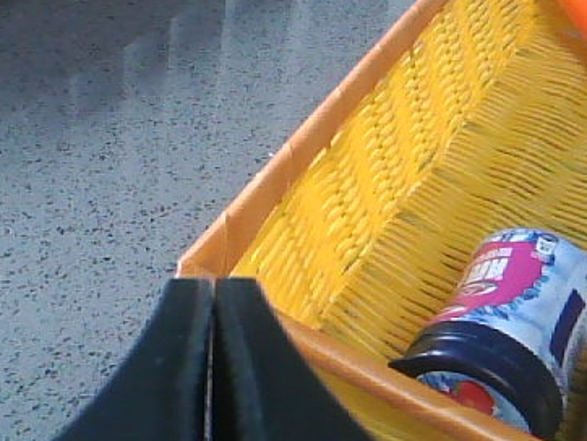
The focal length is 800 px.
What's the z-distance of pixel (295, 13) from the camera?
51.7 centimetres
Roughly how far is pixel (263, 180) from pixel (295, 13) in the actual scene?
27.9 centimetres
Which object, pixel (263, 180) or pixel (547, 42), has more distance to the camera?
pixel (547, 42)
Which is farther away in this picture, pixel (574, 70) or pixel (287, 213)?
pixel (574, 70)
Which object lies further away from the lens, pixel (448, 274) or pixel (472, 396)?
pixel (448, 274)
Pixel (472, 396) is how far from pixel (448, 274)?
10.1 centimetres
